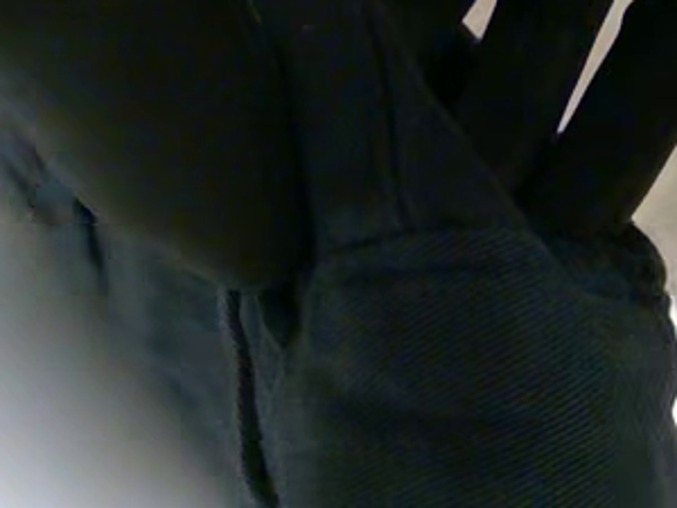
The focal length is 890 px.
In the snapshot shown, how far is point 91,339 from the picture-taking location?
33.2 cm

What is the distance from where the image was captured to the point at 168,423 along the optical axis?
0.318m

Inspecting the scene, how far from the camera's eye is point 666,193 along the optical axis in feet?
2.126

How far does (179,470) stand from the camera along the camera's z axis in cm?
30.4

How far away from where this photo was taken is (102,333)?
336mm

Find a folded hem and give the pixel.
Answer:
(484,443)

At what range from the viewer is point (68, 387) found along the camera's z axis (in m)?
0.313
